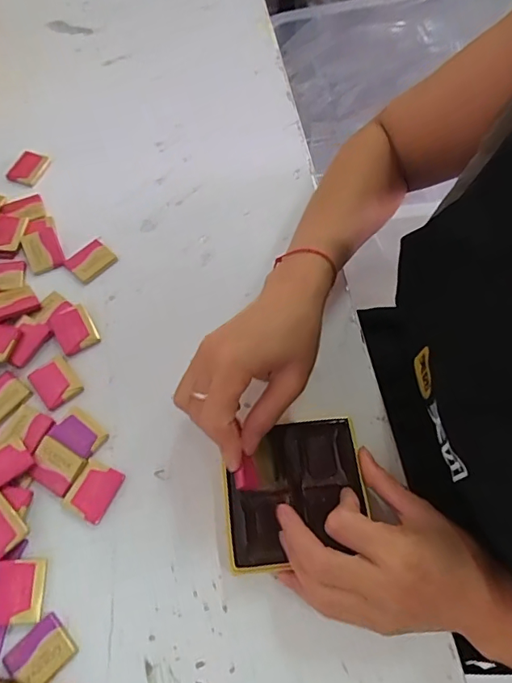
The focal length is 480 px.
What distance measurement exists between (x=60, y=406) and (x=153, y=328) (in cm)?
10.0

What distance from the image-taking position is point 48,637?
315mm

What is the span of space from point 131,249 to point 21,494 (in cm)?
23.3

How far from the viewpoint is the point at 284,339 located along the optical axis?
0.30 meters

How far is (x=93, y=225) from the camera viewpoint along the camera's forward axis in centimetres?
46.5

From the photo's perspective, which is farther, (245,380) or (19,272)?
(19,272)

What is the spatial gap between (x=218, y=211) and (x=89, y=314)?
6.36 inches

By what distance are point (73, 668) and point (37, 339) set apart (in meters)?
0.25

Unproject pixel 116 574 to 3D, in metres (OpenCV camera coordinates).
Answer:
(-0.098, 0.164, 0.337)

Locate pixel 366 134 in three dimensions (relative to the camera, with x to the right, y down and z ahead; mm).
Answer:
(99, -185, 428)

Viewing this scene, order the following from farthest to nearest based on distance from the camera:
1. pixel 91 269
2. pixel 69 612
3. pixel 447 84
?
pixel 91 269
pixel 447 84
pixel 69 612

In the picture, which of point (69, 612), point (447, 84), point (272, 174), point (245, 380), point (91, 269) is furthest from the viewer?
point (272, 174)

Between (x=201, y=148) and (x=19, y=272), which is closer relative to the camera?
(x=19, y=272)

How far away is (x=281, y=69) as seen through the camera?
56.9cm

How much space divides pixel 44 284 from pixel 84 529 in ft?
0.72

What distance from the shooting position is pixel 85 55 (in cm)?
59.3

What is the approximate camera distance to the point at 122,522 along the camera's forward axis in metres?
0.35

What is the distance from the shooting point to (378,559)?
277mm

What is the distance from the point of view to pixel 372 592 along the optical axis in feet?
0.90

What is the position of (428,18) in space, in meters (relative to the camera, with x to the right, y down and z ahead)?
(0.287, -0.537, 0.796)

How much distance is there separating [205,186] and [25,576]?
0.38 m

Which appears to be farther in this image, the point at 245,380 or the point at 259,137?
the point at 259,137

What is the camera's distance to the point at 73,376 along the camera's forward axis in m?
0.40
